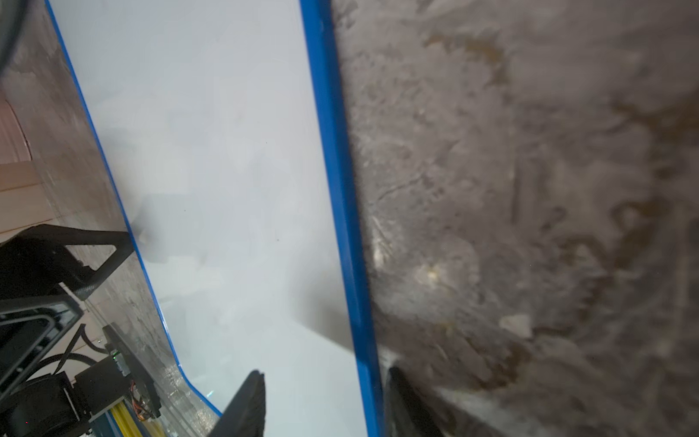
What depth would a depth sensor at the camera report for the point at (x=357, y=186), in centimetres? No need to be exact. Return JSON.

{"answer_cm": 8}

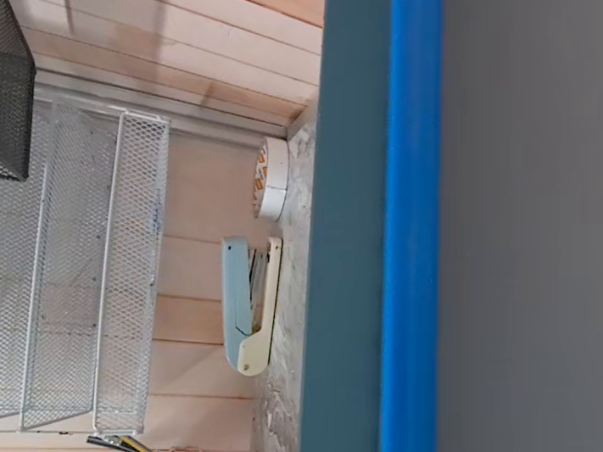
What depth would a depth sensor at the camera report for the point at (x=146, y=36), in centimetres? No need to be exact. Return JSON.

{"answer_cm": 60}

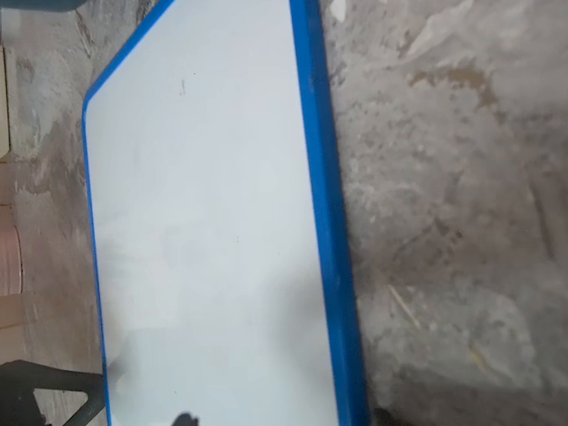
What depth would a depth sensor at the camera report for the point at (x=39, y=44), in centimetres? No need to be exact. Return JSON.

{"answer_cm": 40}

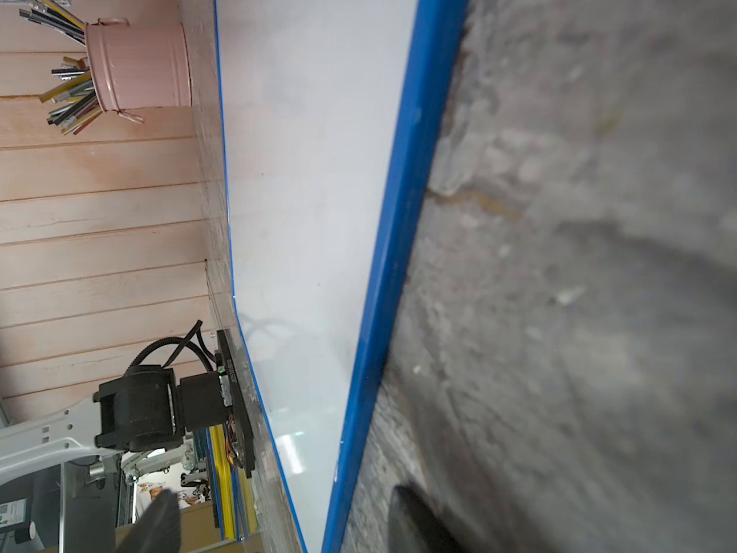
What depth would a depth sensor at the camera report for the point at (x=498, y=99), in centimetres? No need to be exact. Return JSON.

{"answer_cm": 6}

